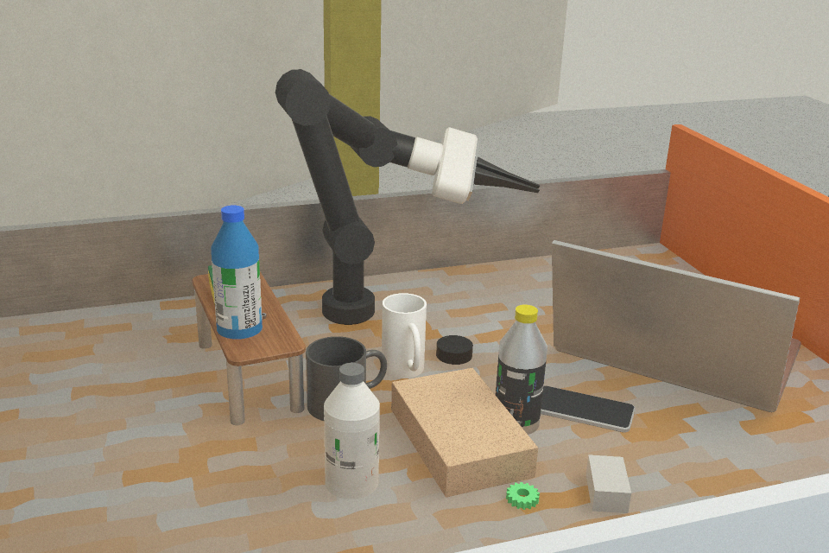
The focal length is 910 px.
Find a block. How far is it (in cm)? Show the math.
Position in the image: (608, 484)
Edges: (587, 484), (629, 484)
Apparent size = 629 - 587 = 42 px
Actual size ~ 5.1 cm
Distance = focal length * actual size / apparent size = 910 * 5.1 / 42 = 110.5 cm
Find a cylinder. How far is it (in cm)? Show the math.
Position in the image: (454, 349)
Edges: (436, 349), (472, 349)
Apparent size = 472 - 436 = 36 px
Actual size ~ 5.7 cm
Distance = focal length * actual size / apparent size = 910 * 5.7 / 36 = 144.1 cm
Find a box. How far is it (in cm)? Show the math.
Position in the image: (463, 432)
Edges: (421, 456), (503, 405)
Apparent size = sqrt((503 - 421)**2 + (456 - 405)**2) = 97 px
Actual size ~ 13.6 cm
Distance = focal length * actual size / apparent size = 910 * 13.6 / 97 = 127.6 cm
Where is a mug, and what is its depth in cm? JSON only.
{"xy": [403, 334], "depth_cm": 136.6}
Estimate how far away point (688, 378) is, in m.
1.38
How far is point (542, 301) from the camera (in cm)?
164.6
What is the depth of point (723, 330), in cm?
129.2
